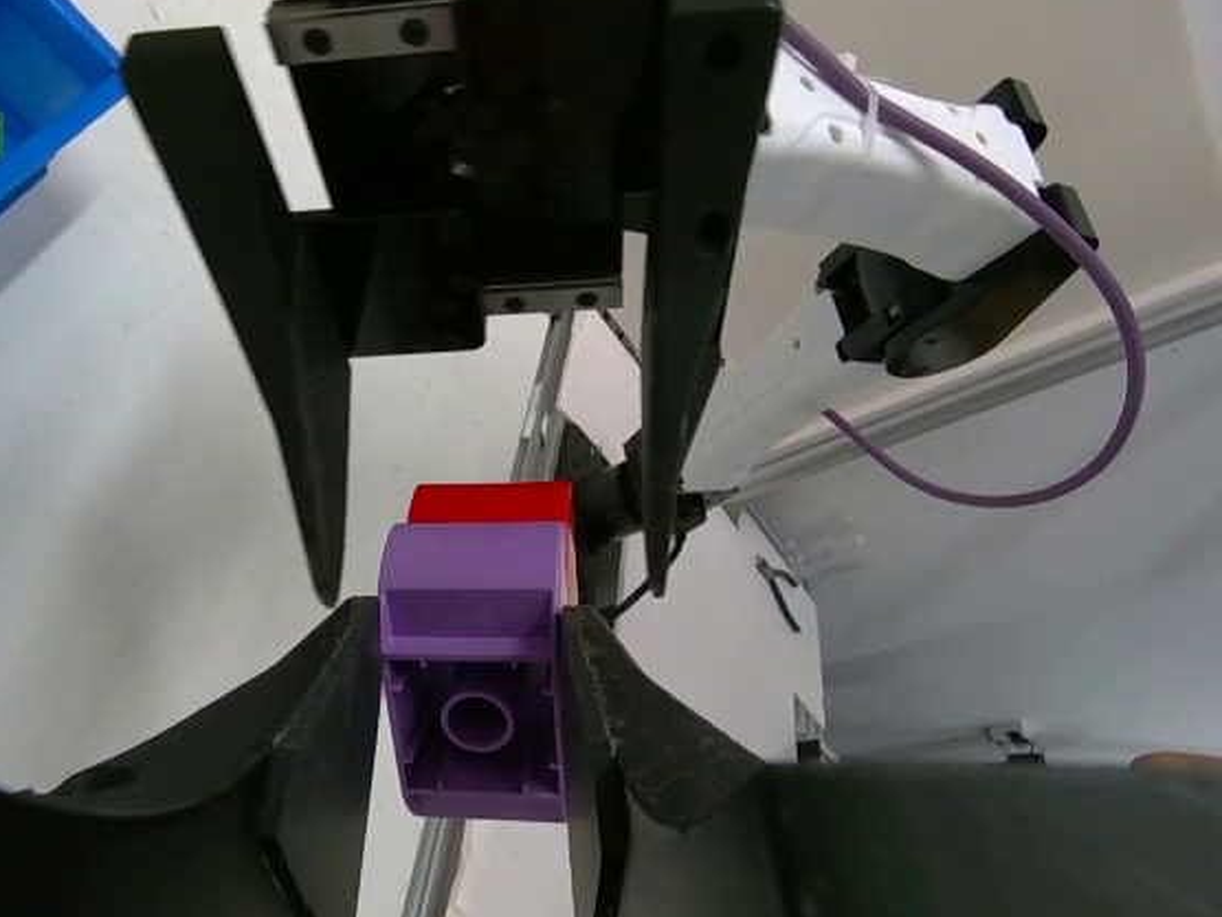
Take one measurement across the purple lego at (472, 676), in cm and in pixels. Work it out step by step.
Physical span ≈ 5.7 cm
Endpoints: (470, 817), (475, 525)
Apparent span = sqrt((475 - 470)^2 + (817 - 525)^2) = 292 px
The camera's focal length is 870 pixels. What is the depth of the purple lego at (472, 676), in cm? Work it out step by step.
Depth = focal length * physical span / apparent span = 870 * 5.7 / 292 = 17.0 cm
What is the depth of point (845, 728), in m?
2.49
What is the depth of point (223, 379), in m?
0.51
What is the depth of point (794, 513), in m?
1.19
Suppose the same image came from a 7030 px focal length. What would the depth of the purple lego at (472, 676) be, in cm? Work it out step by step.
Depth = focal length * physical span / apparent span = 7030 * 5.7 / 292 = 137.2 cm
